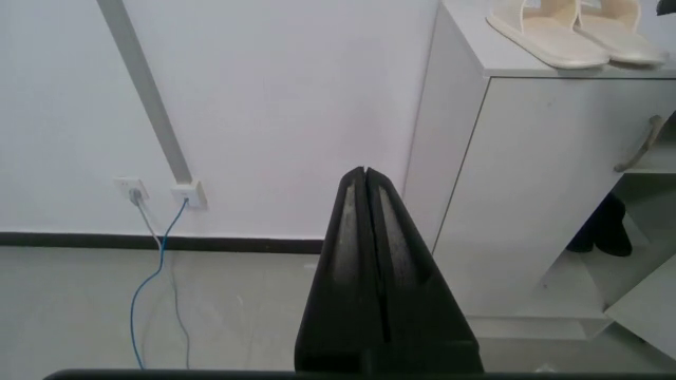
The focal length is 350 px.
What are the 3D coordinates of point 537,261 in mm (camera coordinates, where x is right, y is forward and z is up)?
(378, 645, -124)

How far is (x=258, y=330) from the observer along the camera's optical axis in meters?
0.879

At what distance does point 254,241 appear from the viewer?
3.186ft

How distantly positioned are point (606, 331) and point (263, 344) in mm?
900

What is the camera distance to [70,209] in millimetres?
902

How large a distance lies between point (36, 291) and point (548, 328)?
4.537 ft

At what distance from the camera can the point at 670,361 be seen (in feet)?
2.816

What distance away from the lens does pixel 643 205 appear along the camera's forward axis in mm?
673

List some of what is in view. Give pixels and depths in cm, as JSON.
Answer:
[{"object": "slim bar handle", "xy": [646, 144], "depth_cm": 42.4}]

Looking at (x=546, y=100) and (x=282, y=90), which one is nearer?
(x=546, y=100)

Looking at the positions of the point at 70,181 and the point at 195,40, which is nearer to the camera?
the point at 195,40

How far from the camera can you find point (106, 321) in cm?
89.1

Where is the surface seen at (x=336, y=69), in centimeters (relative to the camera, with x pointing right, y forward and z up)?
(0.1, 63.9, 23.4)

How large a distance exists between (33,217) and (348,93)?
0.918 meters

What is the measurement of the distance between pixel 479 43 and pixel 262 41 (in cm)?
36.6

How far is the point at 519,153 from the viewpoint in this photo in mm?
451

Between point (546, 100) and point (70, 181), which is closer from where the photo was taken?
point (546, 100)

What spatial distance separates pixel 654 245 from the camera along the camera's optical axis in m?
0.646
